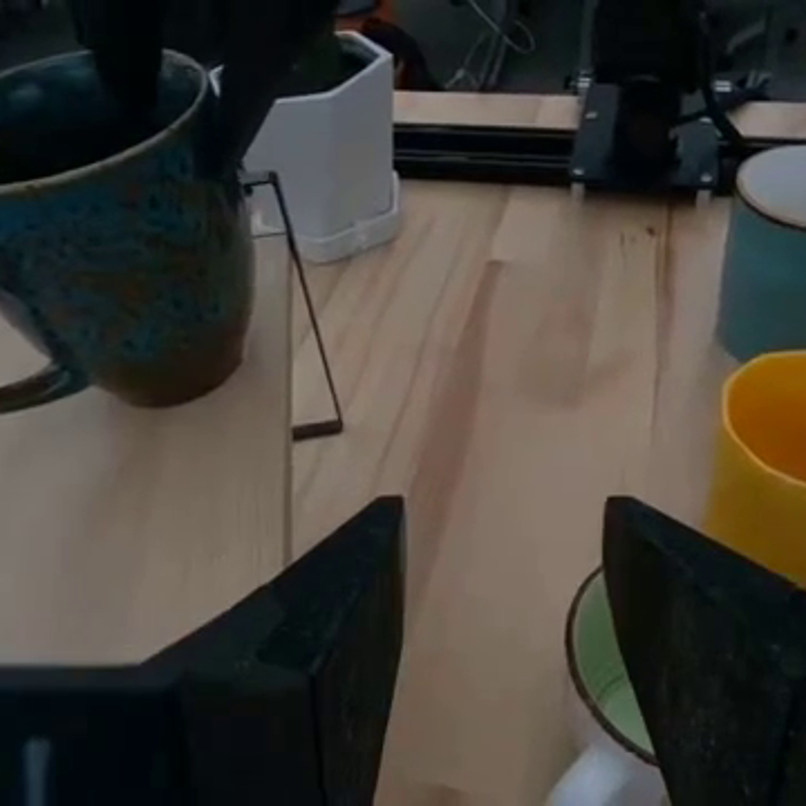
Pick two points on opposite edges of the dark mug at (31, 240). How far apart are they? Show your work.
Physical size ≈ 12.0 cm
Edges: (23, 66), (40, 402)
Size in the image = √((40 - 23)² + (402 - 66)²) = 336 px
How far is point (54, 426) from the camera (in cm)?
28.7
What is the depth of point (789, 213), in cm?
40.9
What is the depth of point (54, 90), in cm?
25.8
